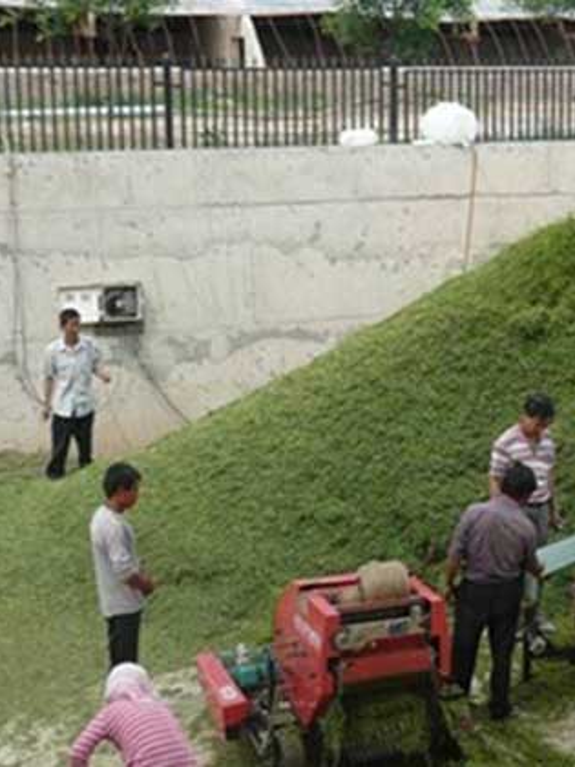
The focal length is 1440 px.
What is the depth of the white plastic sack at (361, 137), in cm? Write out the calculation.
Endpoints: (337, 139), (379, 136)
Physical span ≈ 38.5 cm
Span in pixels = √((379 − 337)² + (139 − 136)²) = 42 px
Distance from the camera = focal length × physical span / span in pixels = 1440 × 38.5 / 42 = 1320.0 cm
